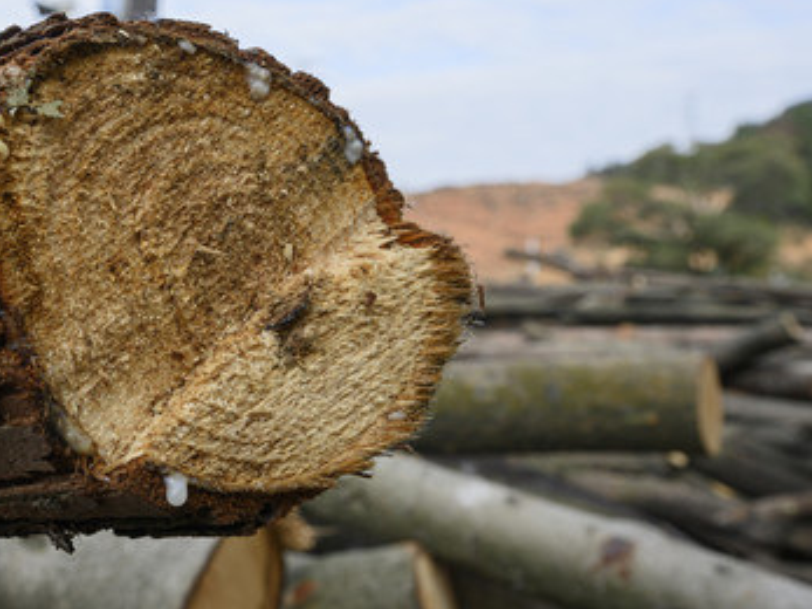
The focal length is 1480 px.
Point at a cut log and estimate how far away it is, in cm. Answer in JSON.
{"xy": [576, 404], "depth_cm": 333.3}
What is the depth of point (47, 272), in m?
1.78
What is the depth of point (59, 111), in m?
1.78
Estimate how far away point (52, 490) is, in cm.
177.7
